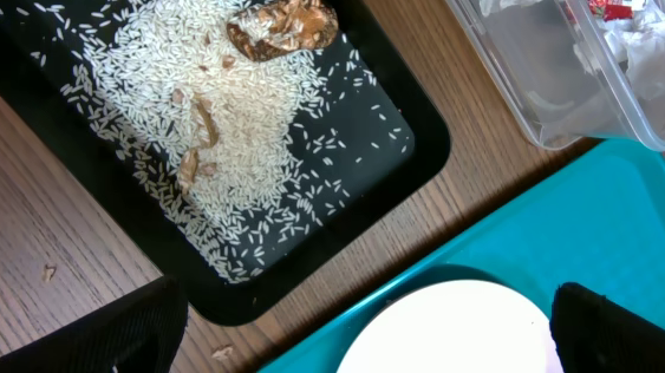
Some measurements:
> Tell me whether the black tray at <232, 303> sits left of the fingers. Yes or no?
yes
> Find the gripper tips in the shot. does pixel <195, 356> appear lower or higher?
In the shot, pixel <195, 356> appears lower than the gripper tips.
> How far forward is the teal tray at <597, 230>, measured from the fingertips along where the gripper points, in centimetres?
In the pointing direction, the distance still to close between the jaws and the teal tray at <597, 230> is 19.0 centimetres.
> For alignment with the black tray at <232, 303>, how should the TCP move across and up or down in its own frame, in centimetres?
The sideways and vertical offset from the gripper's axis to the black tray at <232, 303> is 8.8 centimetres left and 11.5 centimetres down.
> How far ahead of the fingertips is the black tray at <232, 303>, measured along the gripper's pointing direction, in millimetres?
In the pointing direction, the distance still to close between the jaws and the black tray at <232, 303> is 106 millimetres.
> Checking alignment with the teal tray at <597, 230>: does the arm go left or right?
The teal tray at <597, 230> lies to the gripper's right.
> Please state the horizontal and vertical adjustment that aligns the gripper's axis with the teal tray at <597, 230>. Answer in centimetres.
Aligning the claw with the teal tray at <597, 230> in the tool frame takes 18.9 centimetres right and 11.9 centimetres down.
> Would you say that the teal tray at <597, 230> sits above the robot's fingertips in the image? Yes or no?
Yes.
